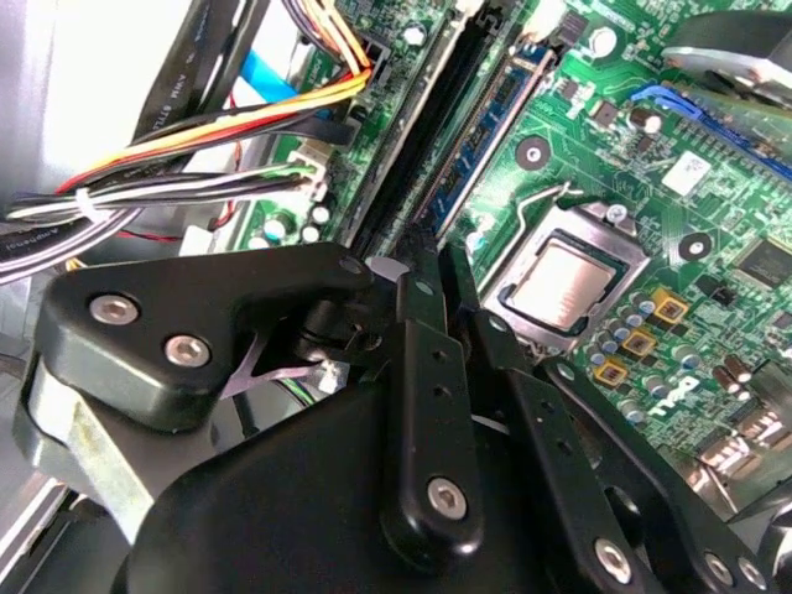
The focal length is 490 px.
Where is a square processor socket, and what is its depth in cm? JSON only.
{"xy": [551, 297], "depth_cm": 19.2}
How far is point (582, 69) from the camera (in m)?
0.15
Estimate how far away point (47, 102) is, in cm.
18.3
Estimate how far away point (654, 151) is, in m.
0.17
